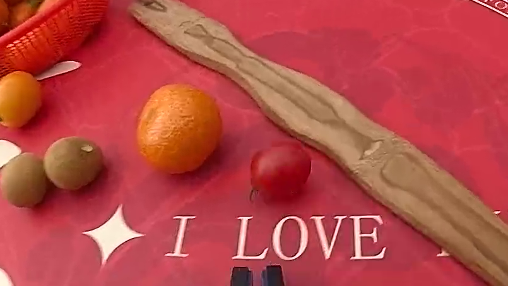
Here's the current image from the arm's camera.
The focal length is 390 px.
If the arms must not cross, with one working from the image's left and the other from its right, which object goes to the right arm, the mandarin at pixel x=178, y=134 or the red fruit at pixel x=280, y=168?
The red fruit.
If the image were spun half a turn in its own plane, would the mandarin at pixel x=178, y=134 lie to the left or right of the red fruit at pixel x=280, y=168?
Right.
